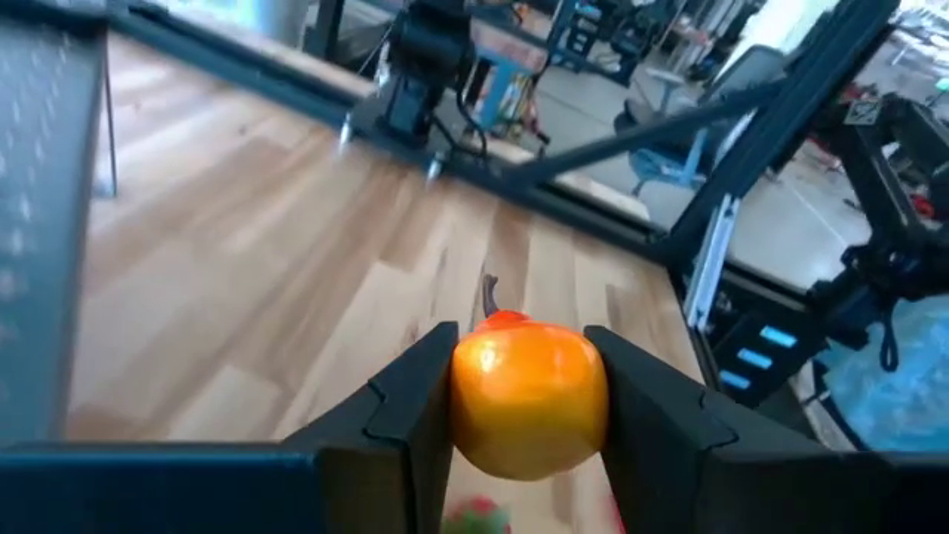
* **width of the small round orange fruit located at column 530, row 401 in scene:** 30 millimetres.
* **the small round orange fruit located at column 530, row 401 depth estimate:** 82 millimetres.
